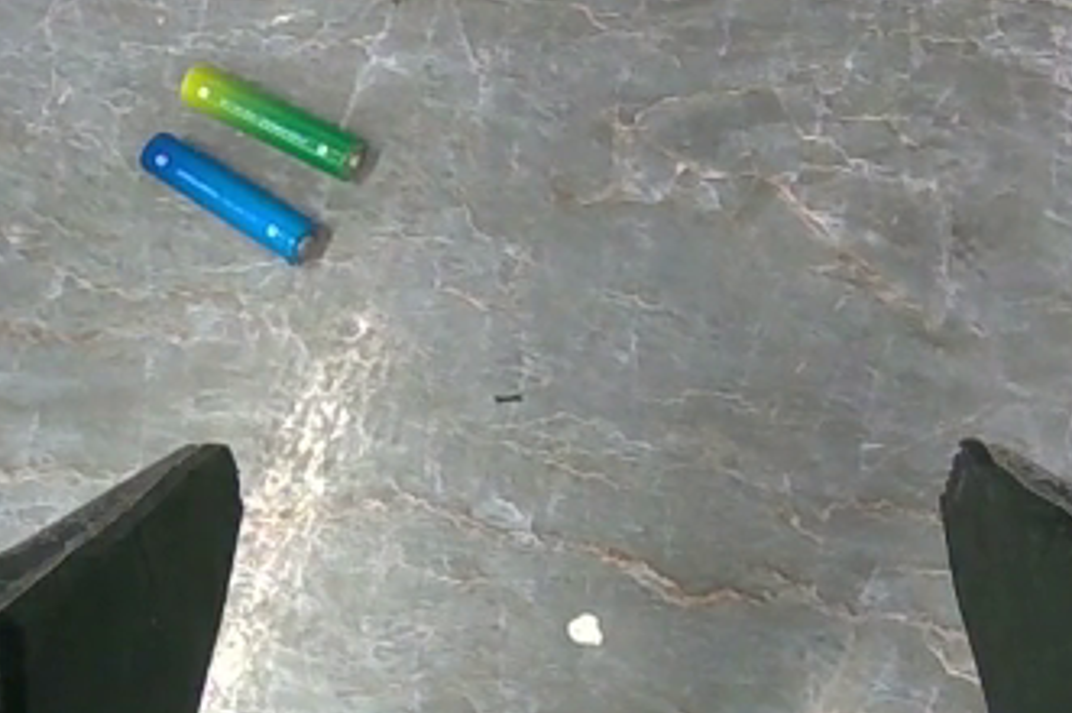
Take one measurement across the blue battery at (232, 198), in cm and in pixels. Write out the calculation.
True size ≈ 4.4 cm
Edge pixels: (146, 144), (311, 247)
Apparent size = √((311 - 146)² + (247 - 144)²) = 195 px
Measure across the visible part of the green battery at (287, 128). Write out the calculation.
True size ≈ 4.4 cm
Edge pixels: (187, 78), (360, 165)
Apparent size = √((360 - 187)² + (165 - 78)²) = 194 px
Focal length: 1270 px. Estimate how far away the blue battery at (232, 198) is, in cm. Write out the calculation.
Distance = focal length · true size / apparent size = 1270 · 4.4 / 195 = 28.7 cm
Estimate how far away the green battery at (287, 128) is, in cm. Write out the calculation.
Distance = focal length · true size / apparent size = 1270 · 4.4 / 194 = 28.8 cm
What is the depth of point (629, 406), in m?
0.273
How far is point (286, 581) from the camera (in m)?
0.274
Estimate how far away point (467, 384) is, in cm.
27.7
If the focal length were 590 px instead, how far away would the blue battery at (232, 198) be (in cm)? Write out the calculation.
Distance = focal length · true size / apparent size = 590 · 4.4 / 195 = 13.3 cm
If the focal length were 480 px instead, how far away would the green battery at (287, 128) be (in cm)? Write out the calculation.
Distance = focal length · true size / apparent size = 480 · 4.4 / 194 = 10.9 cm
